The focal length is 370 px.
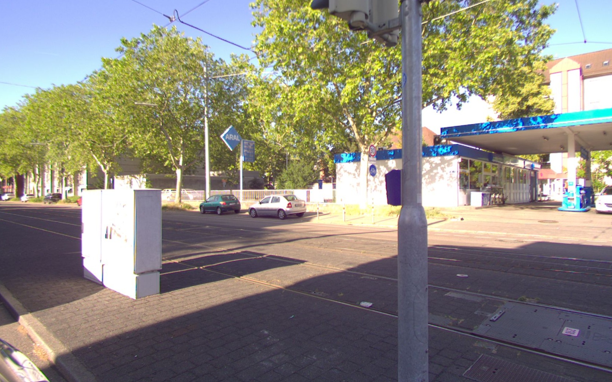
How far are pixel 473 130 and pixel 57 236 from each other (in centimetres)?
2110

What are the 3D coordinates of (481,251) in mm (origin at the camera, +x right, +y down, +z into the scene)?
(3975, 1319, 8178)

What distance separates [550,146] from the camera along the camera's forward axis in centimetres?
2763

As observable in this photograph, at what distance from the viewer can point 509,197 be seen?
31.5m

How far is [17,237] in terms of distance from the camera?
12.1m

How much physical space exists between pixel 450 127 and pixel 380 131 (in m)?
5.43

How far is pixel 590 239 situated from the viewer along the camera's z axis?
11612 mm

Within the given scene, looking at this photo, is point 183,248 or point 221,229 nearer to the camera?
point 183,248

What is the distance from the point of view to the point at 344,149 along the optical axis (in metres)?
60.5

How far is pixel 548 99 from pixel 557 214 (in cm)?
3815

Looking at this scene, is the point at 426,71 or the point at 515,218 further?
the point at 515,218

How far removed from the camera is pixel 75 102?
4157 cm

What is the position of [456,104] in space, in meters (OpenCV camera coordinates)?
(8.56, -4.81, 20.48)

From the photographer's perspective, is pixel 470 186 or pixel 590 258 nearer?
pixel 590 258

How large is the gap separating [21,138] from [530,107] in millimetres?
79513

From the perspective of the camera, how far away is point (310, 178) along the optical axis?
3342 cm

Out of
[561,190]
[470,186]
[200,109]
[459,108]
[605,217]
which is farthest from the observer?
[561,190]

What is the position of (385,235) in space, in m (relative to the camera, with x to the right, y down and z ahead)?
(2.60, 1.41, 11.80)

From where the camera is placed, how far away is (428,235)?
1265cm

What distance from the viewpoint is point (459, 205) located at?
22.6 m

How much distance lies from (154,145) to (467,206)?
84.8 ft

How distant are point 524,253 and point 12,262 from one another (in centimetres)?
1068

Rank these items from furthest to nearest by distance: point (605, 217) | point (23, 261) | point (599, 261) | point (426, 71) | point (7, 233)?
1. point (605, 217)
2. point (7, 233)
3. point (23, 261)
4. point (599, 261)
5. point (426, 71)
